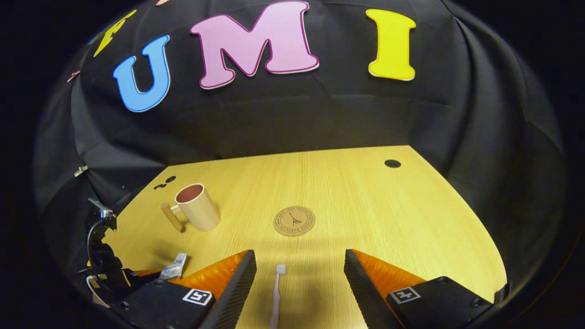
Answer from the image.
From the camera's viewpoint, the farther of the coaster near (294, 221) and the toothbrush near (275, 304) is the coaster.
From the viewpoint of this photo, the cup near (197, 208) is 32.0 centimeters away.
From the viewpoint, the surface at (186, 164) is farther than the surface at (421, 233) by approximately 42.8 centimeters.
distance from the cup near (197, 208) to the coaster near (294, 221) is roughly 20.5 centimeters
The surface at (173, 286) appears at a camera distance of 6.1 centimeters.
